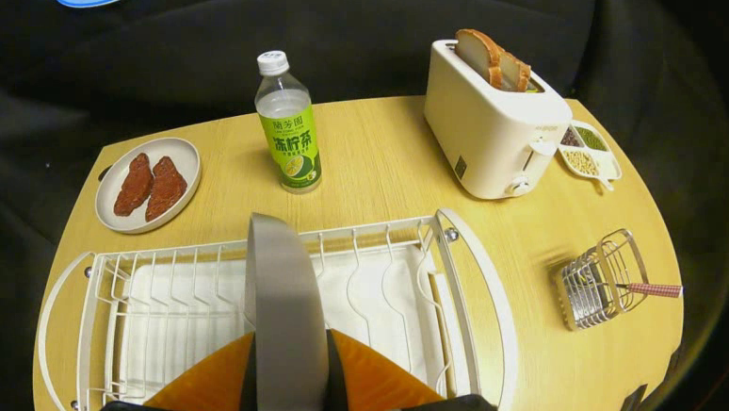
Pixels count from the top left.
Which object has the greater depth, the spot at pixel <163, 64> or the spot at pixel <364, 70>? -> spot at pixel <364, 70>
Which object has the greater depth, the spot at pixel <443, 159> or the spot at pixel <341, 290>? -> spot at pixel <443, 159>
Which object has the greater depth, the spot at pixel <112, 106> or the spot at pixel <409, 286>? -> spot at pixel <112, 106>
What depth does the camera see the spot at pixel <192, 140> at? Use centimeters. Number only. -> 49.3
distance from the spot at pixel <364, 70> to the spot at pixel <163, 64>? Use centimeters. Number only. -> 38.0
